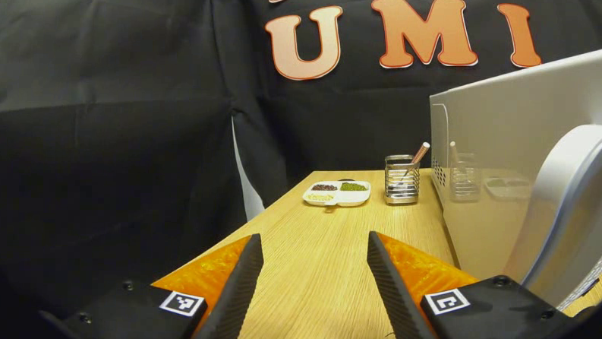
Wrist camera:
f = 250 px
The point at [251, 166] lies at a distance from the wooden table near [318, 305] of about 0.894 metres.
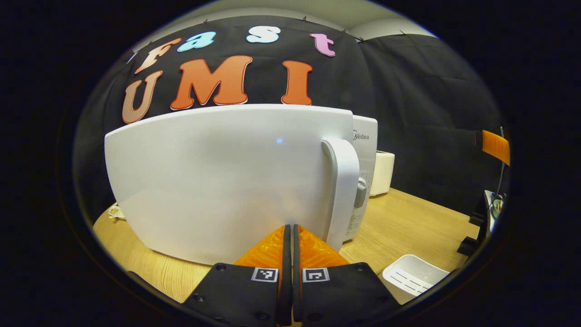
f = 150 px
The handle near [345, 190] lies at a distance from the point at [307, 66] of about 0.795 metres.
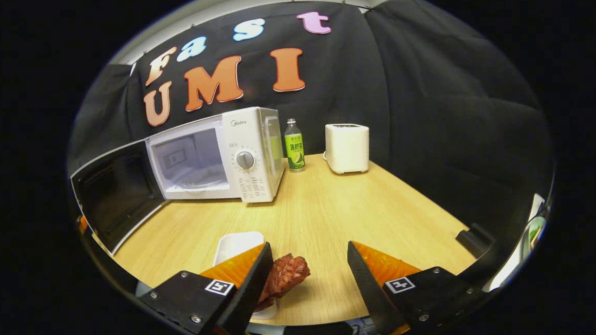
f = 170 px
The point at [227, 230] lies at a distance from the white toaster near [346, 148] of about 0.408 metres.
